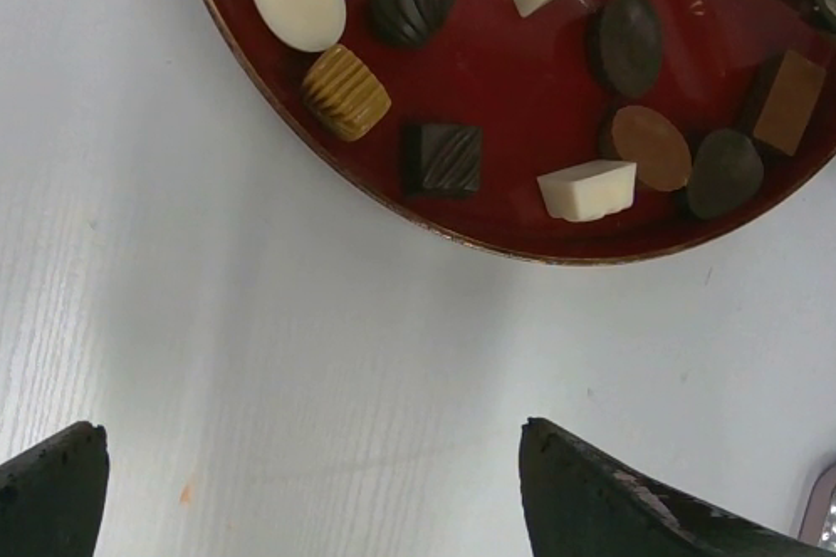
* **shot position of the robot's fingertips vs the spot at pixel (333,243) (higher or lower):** Lower.
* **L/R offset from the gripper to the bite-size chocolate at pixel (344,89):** 1.1 cm right.
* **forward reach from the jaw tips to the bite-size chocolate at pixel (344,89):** 13.2 cm.
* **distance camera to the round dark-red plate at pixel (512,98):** 27.2 cm.
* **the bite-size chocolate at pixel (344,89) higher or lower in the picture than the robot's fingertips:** Higher.
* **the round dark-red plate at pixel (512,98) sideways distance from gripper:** 7.5 cm right.
